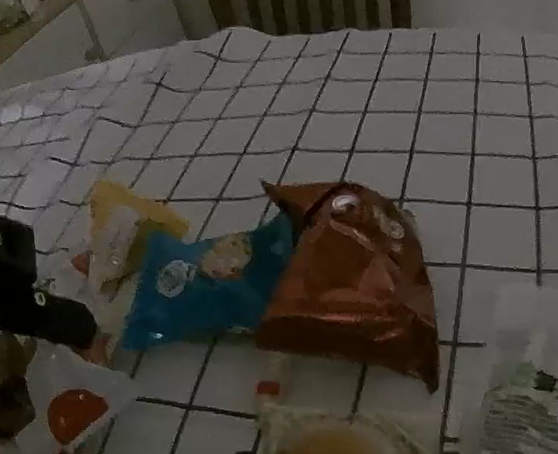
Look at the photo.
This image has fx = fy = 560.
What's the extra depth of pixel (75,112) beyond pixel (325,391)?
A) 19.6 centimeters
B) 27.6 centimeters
B)
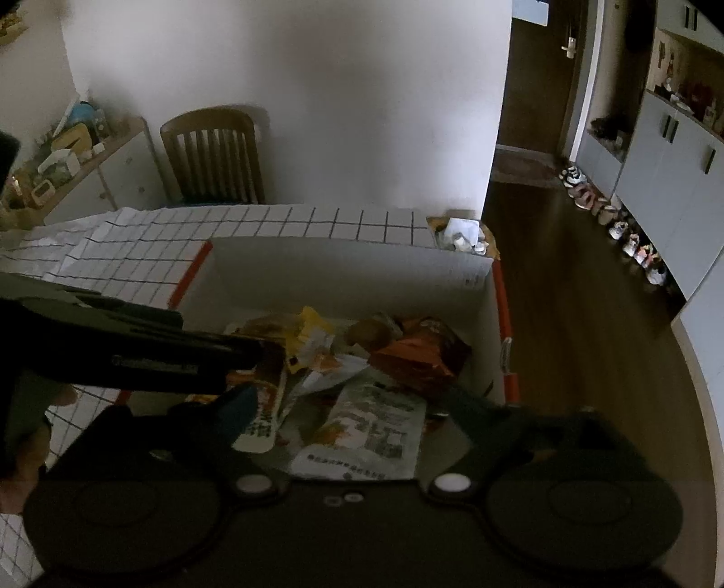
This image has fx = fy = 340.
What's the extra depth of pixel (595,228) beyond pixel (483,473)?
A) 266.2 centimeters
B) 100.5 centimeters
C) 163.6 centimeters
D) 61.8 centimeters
C)
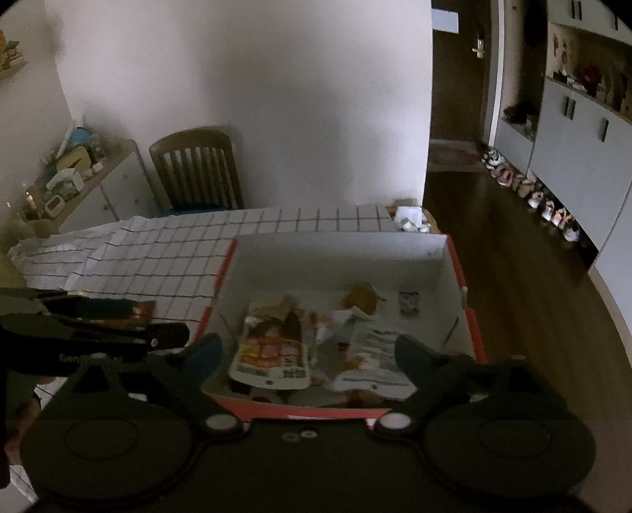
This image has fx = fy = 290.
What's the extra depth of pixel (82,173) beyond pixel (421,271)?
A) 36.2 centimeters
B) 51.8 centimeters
B)
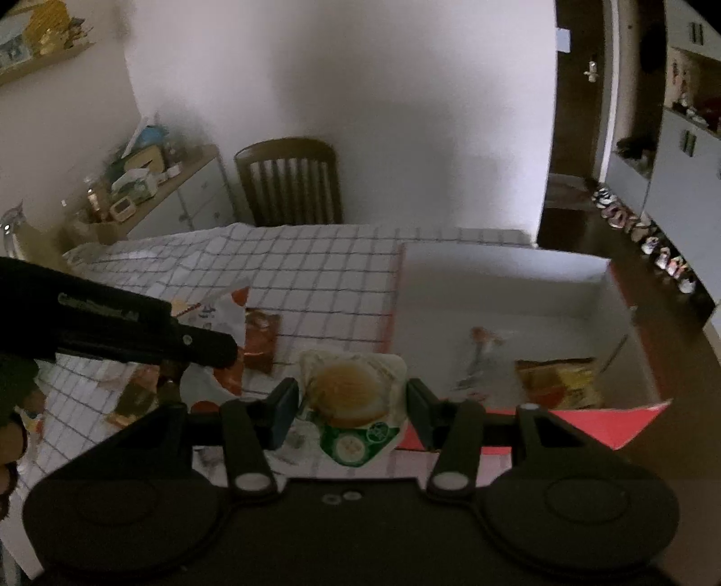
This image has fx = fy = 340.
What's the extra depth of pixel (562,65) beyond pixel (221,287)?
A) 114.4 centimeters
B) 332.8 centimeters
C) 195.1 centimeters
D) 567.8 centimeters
A)
